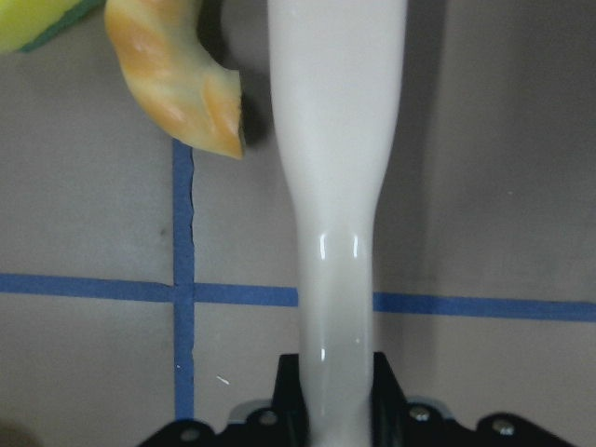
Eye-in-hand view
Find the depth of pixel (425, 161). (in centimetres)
Estimated at 19.3 cm.
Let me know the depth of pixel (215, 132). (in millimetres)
It's 171 mm away.
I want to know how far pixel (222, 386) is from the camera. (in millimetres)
Around 219 mm.
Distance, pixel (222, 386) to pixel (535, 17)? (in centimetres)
Around 22.2 cm.
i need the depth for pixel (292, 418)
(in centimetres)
The depth is 12.2 cm.
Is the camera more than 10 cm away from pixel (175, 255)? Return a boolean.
true
